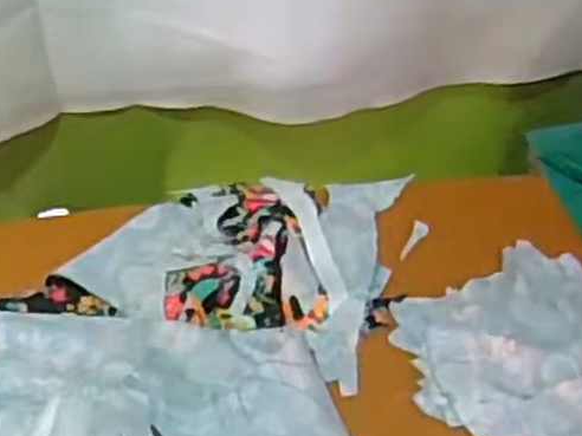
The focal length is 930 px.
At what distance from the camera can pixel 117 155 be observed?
43.19 inches

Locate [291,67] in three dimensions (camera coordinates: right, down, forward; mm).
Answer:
(1, -140, 870)

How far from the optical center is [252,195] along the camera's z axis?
755mm

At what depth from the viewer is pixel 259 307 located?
69.3 centimetres

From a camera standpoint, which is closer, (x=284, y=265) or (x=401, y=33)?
(x=284, y=265)

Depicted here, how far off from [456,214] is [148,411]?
0.31 m

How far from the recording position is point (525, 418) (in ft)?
2.16

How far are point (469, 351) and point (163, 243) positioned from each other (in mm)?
246

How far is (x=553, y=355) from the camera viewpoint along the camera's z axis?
67.6 centimetres

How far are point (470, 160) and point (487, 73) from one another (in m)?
0.13

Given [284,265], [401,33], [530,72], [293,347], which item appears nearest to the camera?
[293,347]

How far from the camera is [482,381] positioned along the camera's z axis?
0.67 m

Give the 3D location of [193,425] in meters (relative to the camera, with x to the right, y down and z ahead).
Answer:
(-0.064, 0.137, 0.618)

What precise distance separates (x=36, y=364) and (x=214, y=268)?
14.6cm

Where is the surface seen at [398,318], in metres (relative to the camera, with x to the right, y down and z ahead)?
(0.081, 0.076, 0.705)

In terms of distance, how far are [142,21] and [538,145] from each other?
0.42 meters

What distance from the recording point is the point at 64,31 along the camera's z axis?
840 millimetres

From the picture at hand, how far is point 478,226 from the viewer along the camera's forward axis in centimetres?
77.7

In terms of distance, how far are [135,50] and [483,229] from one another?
359mm

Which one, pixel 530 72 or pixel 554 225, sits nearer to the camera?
pixel 554 225

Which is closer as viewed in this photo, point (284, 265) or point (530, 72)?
point (284, 265)

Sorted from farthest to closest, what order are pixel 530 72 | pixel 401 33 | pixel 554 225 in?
pixel 530 72
pixel 401 33
pixel 554 225

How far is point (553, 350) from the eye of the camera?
67.8cm
